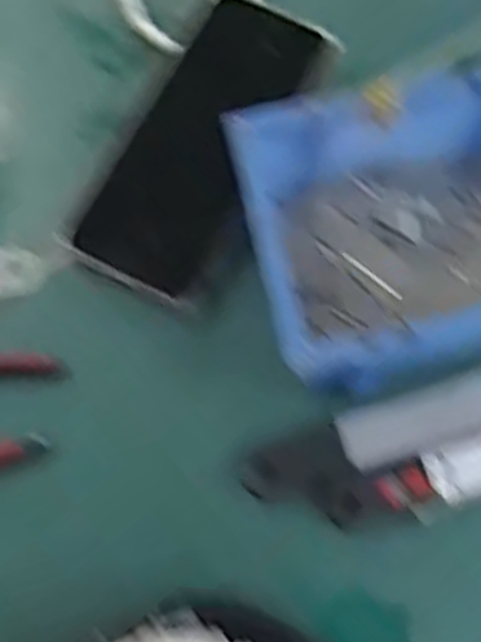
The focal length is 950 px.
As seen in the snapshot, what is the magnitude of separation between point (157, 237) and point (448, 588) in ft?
1.065

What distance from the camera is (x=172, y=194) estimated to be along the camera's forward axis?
1.571ft

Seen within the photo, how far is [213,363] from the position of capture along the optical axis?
1.540 feet

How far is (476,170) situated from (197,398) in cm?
18.4

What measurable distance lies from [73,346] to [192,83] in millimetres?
146

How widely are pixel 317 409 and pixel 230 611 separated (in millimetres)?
121

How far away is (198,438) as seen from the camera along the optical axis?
47.1 cm

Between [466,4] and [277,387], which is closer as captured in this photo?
[277,387]

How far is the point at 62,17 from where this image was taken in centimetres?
53.3

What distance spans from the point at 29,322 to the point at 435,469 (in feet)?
0.691

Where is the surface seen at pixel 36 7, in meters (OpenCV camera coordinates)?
(-0.112, -0.172, 0.538)

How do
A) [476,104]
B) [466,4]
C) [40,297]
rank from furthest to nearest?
[466,4], [40,297], [476,104]

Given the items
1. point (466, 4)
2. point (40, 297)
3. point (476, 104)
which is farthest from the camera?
point (466, 4)

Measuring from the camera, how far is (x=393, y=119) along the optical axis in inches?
17.06

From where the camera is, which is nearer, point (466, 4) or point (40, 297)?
point (40, 297)

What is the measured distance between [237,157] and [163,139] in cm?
7.6

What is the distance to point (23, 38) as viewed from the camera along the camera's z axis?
0.536 metres

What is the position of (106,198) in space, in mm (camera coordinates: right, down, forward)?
(-66, -61, 481)

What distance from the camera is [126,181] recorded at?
482 millimetres

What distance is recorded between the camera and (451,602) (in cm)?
62.4

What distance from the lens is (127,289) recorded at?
478 mm

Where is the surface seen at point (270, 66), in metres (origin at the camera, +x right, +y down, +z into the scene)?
(0.016, -0.131, 0.497)
